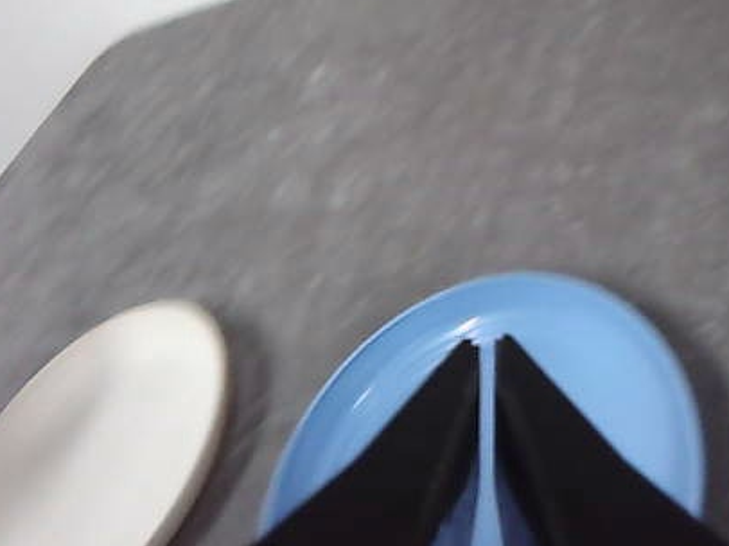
vertical error from the tool axis to the white plate located at 76,487, wrist view	263 mm down.
camera depth of the white plate located at 76,487	461 mm.
the blue plate located at 602,352 lateral displacement from the gripper axis	52 mm right.
fingers to the blue plate located at 602,352 forward along the approach axis	199 mm.
the white plate located at 76,487 horizontal offset from tool tip	231 mm left.
